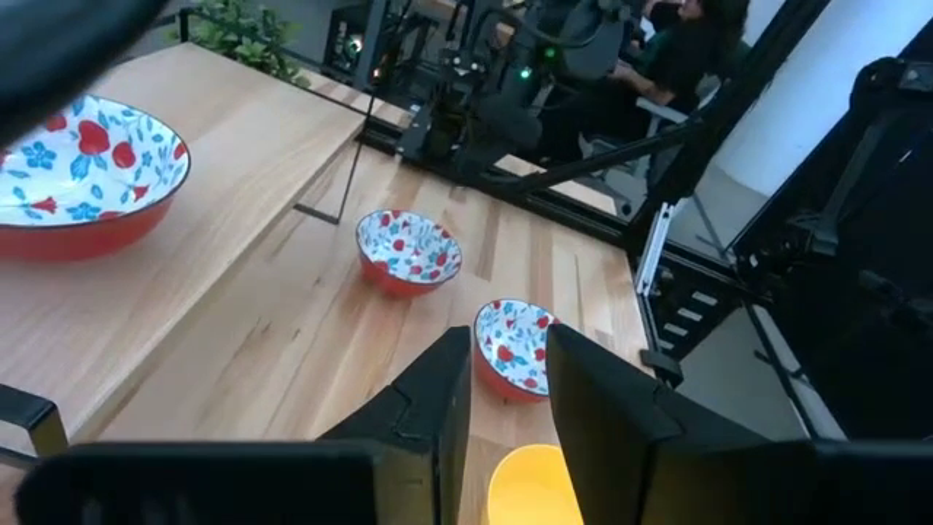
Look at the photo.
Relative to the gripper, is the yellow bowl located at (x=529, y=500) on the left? No.
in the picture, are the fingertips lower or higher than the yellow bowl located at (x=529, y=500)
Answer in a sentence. In the picture, the fingertips appear higher than the yellow bowl located at (x=529, y=500).
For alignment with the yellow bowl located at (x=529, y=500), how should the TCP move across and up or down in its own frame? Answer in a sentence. The sideways and vertical offset from the gripper's axis to the yellow bowl located at (x=529, y=500) is 4.0 cm right and 26.8 cm down.
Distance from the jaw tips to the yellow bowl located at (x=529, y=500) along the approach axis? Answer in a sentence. The along-axis distance from the fingertips to the yellow bowl located at (x=529, y=500) works out to 21.2 cm.
